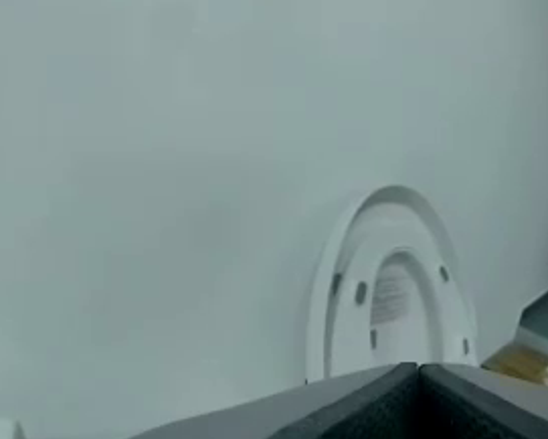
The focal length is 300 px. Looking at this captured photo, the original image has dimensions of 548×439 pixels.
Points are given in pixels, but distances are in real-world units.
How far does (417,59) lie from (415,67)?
22 mm

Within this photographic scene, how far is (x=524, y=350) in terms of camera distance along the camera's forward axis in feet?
3.644

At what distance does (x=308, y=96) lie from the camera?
0.542 metres

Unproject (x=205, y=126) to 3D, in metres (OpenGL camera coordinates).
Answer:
(-0.111, 0.141, -0.495)

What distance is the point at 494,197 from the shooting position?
85.3 cm

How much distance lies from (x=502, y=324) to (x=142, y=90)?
1.553 meters

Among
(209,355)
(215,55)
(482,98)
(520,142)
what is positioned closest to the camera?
(215,55)

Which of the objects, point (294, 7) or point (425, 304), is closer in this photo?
point (294, 7)

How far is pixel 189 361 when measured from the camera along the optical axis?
0.560 m

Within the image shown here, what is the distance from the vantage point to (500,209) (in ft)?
2.907

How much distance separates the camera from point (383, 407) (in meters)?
0.081

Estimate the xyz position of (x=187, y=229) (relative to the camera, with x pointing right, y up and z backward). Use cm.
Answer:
(-13.8, -1.6, -51.8)

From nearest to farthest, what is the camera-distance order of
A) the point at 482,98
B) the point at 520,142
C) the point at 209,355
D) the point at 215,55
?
the point at 215,55, the point at 209,355, the point at 482,98, the point at 520,142

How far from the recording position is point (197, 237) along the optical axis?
0.528 m

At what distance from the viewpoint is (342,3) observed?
0.515 m

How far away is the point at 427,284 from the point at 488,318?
746 mm

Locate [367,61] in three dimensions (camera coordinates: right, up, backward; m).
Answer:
(0.168, 0.325, -0.566)

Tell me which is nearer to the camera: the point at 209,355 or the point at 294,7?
the point at 294,7

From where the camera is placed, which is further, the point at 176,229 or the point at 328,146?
the point at 328,146

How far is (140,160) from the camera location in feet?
1.547

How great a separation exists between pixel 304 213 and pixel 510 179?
2.799ft

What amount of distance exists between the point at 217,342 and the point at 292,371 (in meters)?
0.192

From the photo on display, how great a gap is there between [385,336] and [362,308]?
0.147 m
